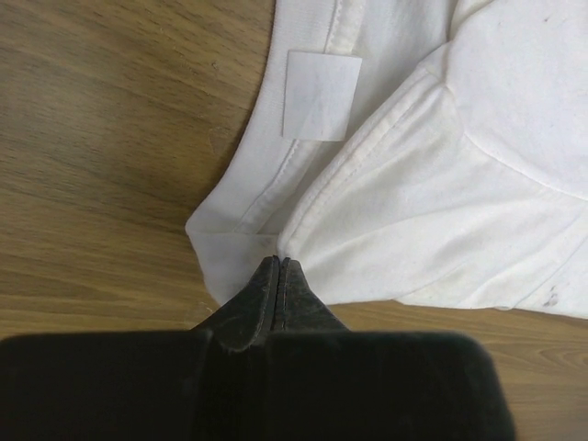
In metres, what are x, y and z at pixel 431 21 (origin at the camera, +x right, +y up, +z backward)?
(0.050, 0.076, -0.132)

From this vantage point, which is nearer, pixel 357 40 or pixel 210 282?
pixel 357 40

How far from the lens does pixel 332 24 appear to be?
0.123m

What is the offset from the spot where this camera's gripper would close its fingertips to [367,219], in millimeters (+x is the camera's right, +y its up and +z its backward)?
(38, 19, -15)

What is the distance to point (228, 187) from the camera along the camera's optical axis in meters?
0.144

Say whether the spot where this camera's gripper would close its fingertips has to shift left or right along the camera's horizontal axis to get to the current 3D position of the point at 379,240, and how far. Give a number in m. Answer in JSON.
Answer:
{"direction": "right", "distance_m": 0.046}

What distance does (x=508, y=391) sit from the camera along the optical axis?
0.358 m

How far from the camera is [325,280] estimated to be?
17.7 cm

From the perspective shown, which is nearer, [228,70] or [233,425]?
[233,425]

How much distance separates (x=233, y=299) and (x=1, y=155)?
9.1 centimetres

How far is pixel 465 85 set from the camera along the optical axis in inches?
5.78

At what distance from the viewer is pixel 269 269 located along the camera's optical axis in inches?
5.01

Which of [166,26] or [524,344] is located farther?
[524,344]

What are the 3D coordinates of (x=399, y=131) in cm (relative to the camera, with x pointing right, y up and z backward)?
(4.2, 3.9, -14.8)

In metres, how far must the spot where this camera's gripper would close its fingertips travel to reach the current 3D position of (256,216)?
0.024

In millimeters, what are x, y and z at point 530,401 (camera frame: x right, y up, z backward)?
(258, -193, -392)

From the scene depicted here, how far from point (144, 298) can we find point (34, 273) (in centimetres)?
4.3

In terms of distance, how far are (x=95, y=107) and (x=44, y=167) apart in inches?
1.10

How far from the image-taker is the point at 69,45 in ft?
0.345

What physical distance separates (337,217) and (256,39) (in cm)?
7.8

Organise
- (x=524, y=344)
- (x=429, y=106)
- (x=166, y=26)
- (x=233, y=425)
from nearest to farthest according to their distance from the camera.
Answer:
(x=233, y=425)
(x=166, y=26)
(x=429, y=106)
(x=524, y=344)

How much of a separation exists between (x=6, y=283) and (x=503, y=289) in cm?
26.0

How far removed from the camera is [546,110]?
16.6 cm

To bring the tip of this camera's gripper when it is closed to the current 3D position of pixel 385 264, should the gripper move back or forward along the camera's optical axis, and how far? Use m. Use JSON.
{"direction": "forward", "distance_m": 0.032}

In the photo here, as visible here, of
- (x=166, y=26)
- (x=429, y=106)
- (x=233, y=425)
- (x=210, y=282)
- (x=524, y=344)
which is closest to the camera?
(x=233, y=425)

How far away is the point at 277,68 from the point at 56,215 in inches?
3.80

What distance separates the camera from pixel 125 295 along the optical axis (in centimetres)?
15.8
